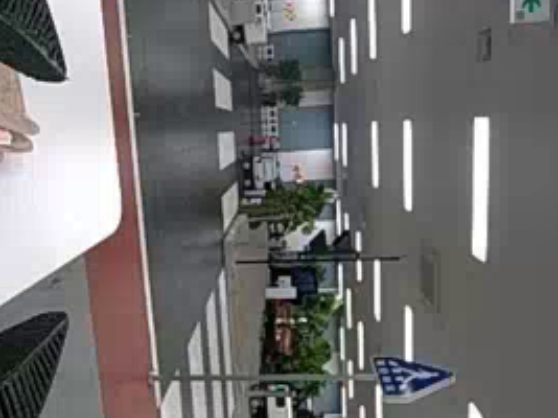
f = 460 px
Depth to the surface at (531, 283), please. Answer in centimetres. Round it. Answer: 336 cm.
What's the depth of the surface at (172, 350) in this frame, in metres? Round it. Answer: 3.81 m.
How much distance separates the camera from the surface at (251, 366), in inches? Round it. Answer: 353 in.
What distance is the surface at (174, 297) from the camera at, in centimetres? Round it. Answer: 394 cm.
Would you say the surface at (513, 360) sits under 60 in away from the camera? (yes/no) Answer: No.
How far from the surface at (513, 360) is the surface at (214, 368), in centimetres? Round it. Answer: 324 cm.
